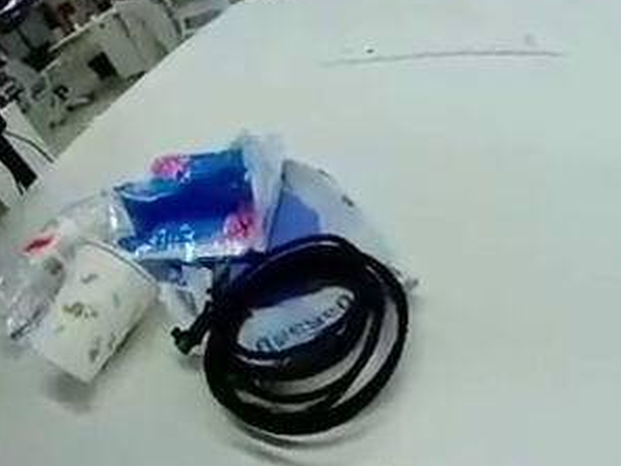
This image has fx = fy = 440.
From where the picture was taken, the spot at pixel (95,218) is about 0.35 m away.
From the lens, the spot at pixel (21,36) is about 4.02 m away.
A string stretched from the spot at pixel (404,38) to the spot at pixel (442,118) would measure 0.22 m.
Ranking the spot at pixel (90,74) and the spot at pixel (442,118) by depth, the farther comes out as the spot at pixel (90,74).
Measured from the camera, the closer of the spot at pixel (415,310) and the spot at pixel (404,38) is the spot at pixel (415,310).
